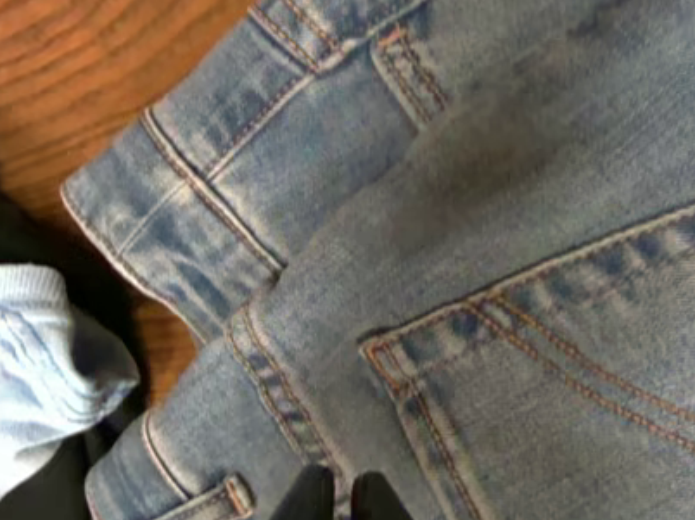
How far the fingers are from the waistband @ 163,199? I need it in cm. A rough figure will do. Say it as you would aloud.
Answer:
eleven centimetres
